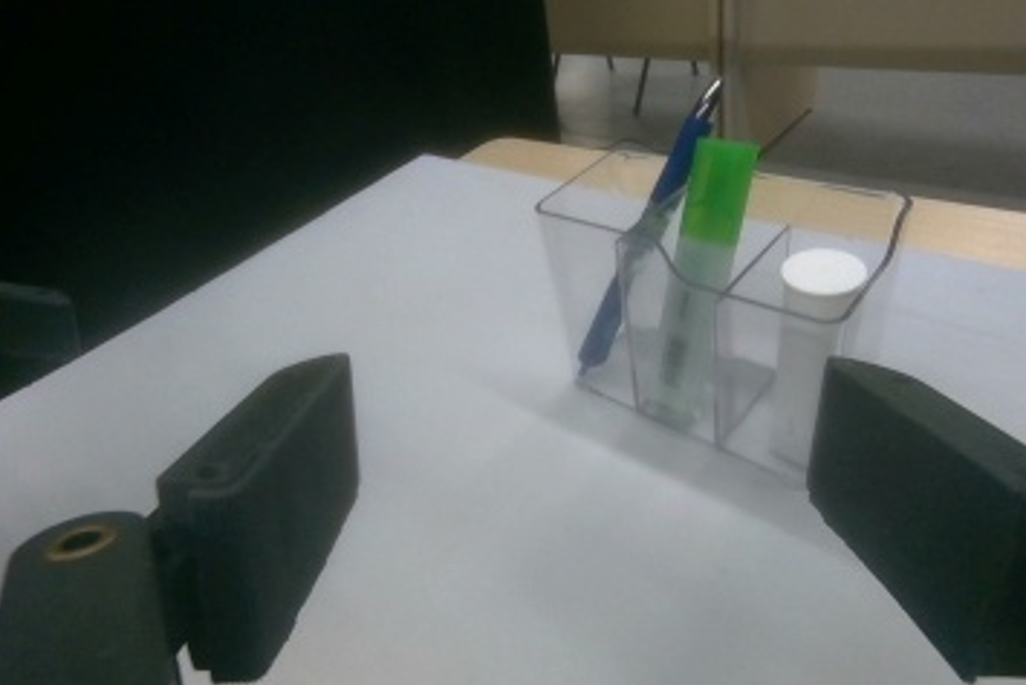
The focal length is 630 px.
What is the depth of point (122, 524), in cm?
6.0
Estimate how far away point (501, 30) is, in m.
1.302
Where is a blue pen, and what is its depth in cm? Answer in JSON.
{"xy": [591, 354], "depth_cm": 29.8}
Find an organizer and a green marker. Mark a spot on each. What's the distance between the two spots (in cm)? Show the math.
Organizer: at (744, 406), depth ≈ 24.7 cm
Green marker: at (723, 166), depth ≈ 24.6 cm
Gap in the image plane ≈ 9.5 cm
Depth gap = 24.7 - 24.6 = 0.1 cm
Total distance = √(gap in the image plane² + depth gap²) = √(9.5² + 0.1²) = 9.5 cm
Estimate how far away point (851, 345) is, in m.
0.212
